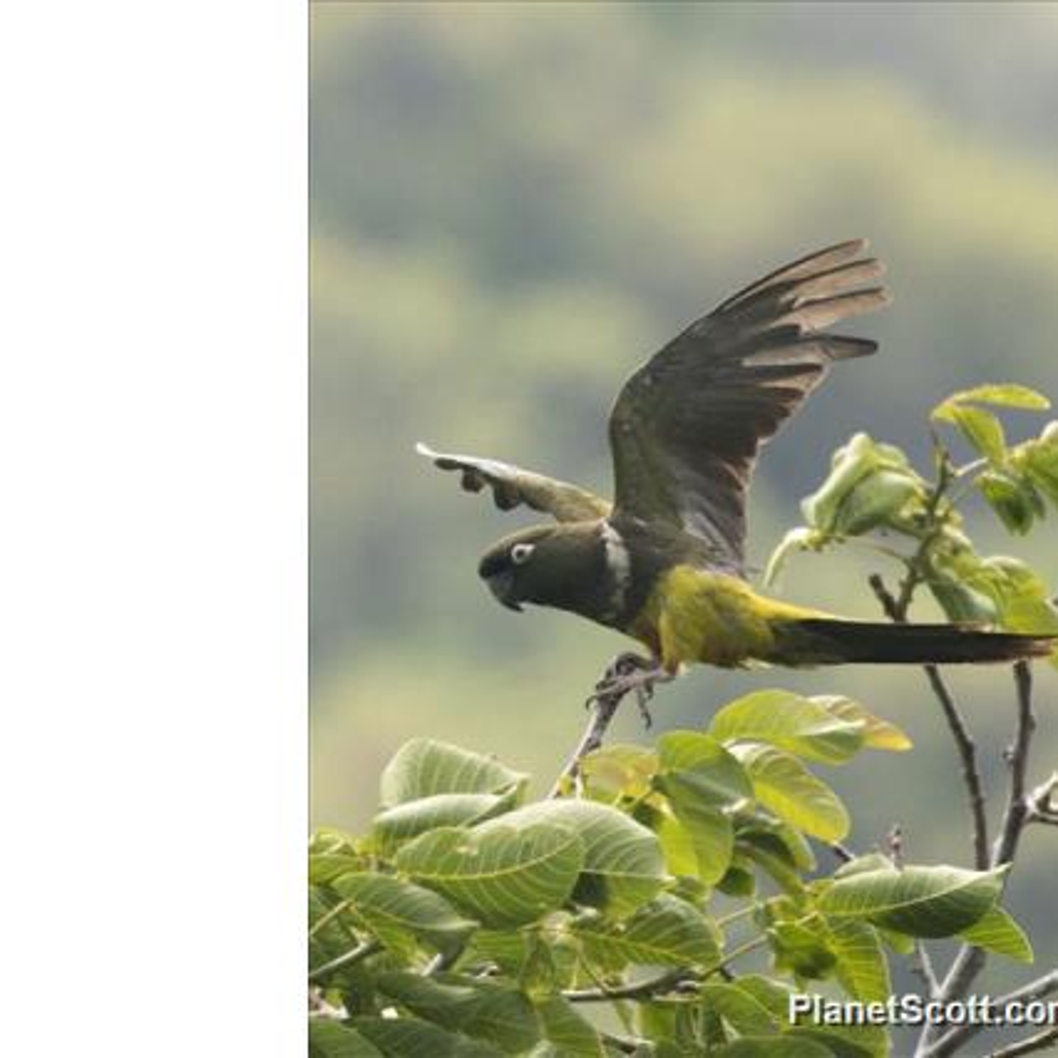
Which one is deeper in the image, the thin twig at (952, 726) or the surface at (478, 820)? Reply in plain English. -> The thin twig at (952, 726), it's more distant.
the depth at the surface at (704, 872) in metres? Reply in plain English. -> It's 2.08 metres away.
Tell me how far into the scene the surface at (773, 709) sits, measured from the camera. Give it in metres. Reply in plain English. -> I'd estimate 2.12 metres.
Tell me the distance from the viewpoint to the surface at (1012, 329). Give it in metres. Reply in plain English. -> Looks like 2.38 metres.
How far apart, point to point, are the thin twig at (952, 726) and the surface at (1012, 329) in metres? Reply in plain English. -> Just about 0.31 metres.
